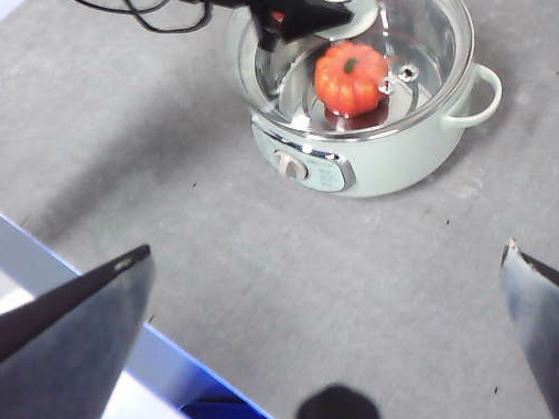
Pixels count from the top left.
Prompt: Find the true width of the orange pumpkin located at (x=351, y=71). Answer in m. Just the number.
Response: 0.07

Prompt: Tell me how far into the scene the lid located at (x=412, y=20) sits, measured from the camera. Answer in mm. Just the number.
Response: 543

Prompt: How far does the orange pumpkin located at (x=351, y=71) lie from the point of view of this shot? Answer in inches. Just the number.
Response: 20

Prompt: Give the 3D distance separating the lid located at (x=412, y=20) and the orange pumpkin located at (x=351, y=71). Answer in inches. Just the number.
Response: 4

